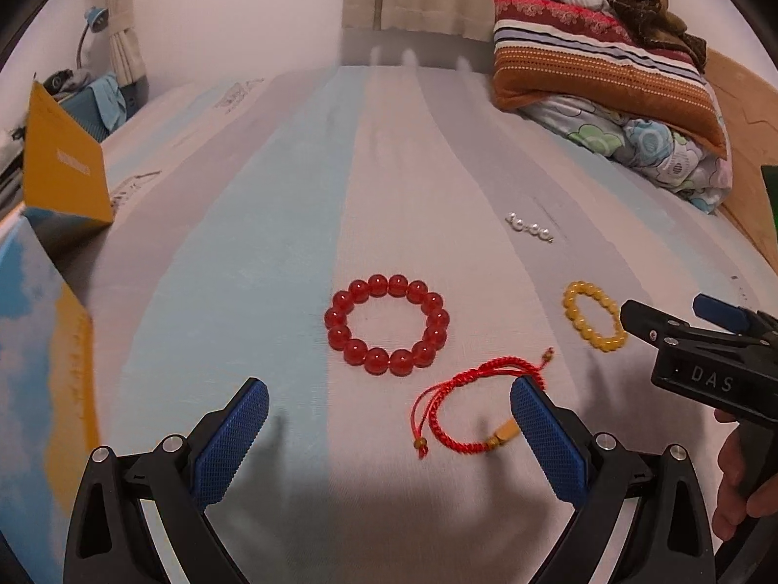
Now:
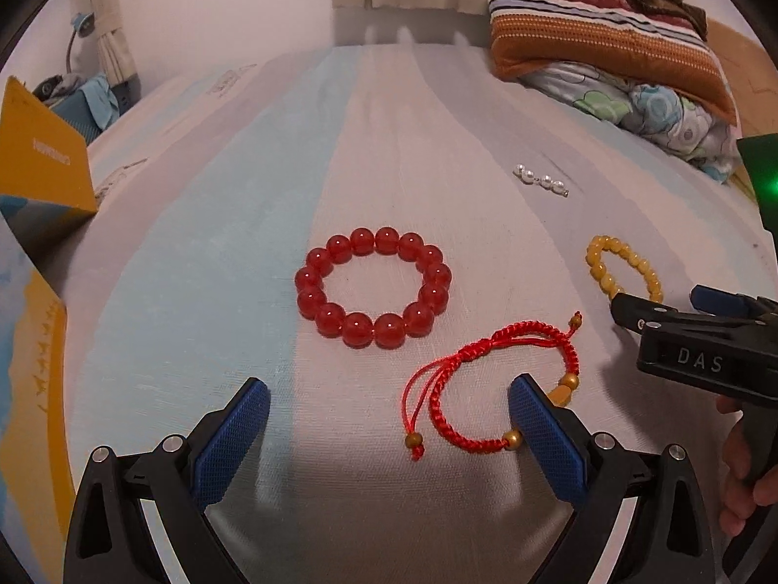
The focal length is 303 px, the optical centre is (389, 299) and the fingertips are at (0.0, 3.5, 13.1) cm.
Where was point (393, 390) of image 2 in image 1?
[403, 407]
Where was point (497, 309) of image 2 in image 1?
[485, 346]
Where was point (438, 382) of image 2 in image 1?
[436, 400]
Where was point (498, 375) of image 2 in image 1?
[483, 397]
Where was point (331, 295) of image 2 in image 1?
[354, 332]
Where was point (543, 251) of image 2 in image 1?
[525, 296]
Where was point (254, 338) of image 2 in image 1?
[290, 364]
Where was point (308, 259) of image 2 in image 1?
[334, 299]
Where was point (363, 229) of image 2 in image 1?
[378, 275]
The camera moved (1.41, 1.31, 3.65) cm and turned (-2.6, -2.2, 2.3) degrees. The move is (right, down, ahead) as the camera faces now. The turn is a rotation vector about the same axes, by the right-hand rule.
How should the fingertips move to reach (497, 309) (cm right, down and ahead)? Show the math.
In image 1: (485, 346)
Lens distortion: too large to triangulate
Depth by eye ~ 13.8 cm
Right of the camera ~ 5.2 cm
Down from the camera ~ 0.5 cm
From the fingertips = (right, down, depth) - fingertips = (5.2, 0.5, 13.8) - (0.0, 3.5, 13.1) = (5.2, -3.0, 0.7) cm
Between the fingers? no
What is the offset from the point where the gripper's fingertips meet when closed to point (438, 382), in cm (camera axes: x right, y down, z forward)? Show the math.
In image 1: (436, 400)
Lens distortion: too large to triangulate
Depth by eye ~ 11.2 cm
Right of the camera ~ 1.9 cm
Down from the camera ~ 3.2 cm
From the fingertips = (right, down, depth) - fingertips = (1.9, 3.2, 11.2) - (0.0, 3.5, 13.1) = (1.9, -0.3, -1.9) cm
Between the fingers? yes
